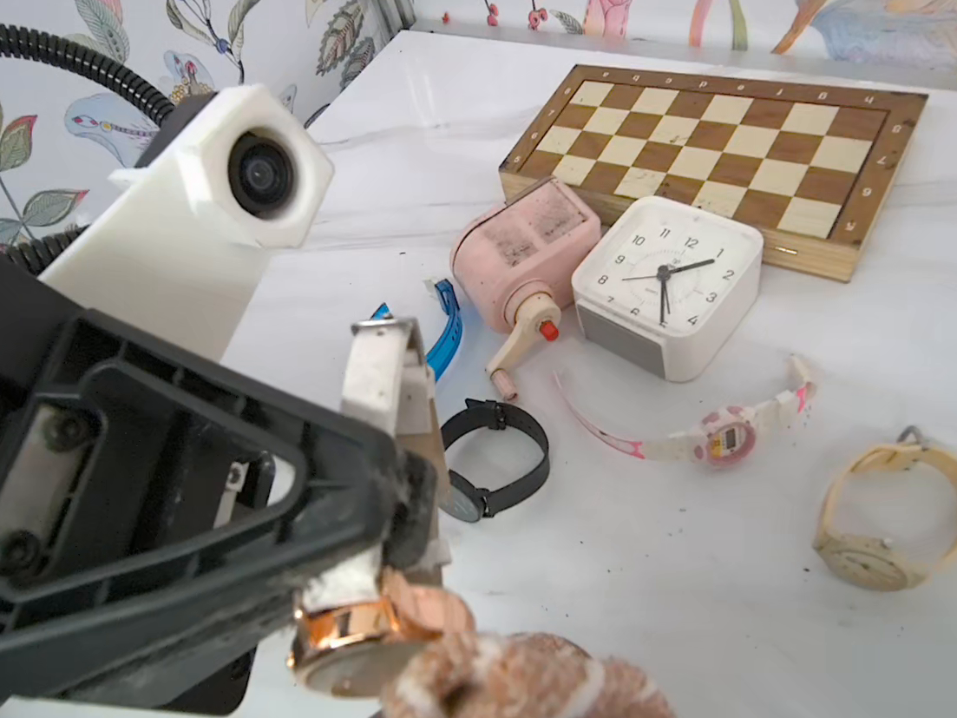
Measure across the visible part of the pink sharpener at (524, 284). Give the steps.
Physical size ≈ 7.8 cm
Edges: (460, 239), (560, 309)
Apparent size = √((560 - 460)² + (309 - 239)²) = 122 px
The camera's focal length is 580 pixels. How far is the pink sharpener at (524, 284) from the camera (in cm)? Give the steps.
Depth = focal length × physical size / apparent size = 580 × 7.8 / 122 = 37.1 cm
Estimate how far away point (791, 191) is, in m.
0.35
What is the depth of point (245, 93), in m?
0.14
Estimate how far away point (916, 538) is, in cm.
26.4
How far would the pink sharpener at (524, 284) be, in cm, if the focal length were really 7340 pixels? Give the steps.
Depth = focal length × physical size / apparent size = 7340 × 7.8 / 122 = 469.3 cm
